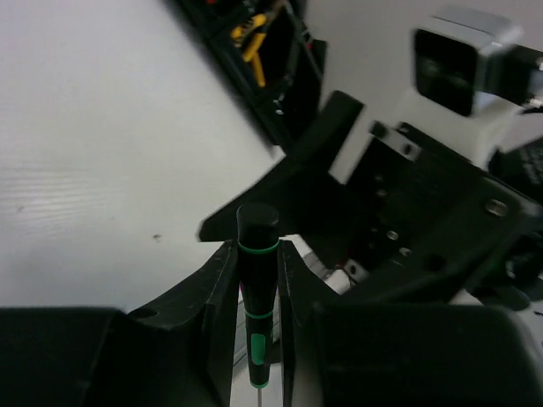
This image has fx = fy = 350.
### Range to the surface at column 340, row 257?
around 0.215 metres

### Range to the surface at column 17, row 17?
around 0.257 metres

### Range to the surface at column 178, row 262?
around 0.370 metres

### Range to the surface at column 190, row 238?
around 0.393 metres

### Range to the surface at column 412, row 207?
around 0.181 metres

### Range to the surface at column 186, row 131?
around 0.412 metres

